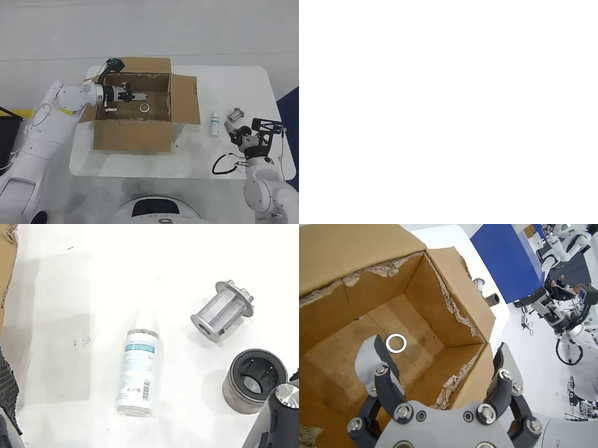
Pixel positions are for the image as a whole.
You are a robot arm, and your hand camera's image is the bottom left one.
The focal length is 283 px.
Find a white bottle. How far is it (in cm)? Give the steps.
Pixel: (138, 372)
Edge pixels: (122, 355), (160, 360)
Apparent size = sqrt((160 - 122)^2 + (360 - 355)^2) = 38 px
Actual size: about 4.3 cm
Distance = focal length * actual size / apparent size = 283 * 4.3 / 38 = 32.0 cm
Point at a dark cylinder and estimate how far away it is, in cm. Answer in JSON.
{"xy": [253, 380], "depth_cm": 28.2}
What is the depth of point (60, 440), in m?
0.318
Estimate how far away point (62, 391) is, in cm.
34.5
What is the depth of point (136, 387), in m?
0.300
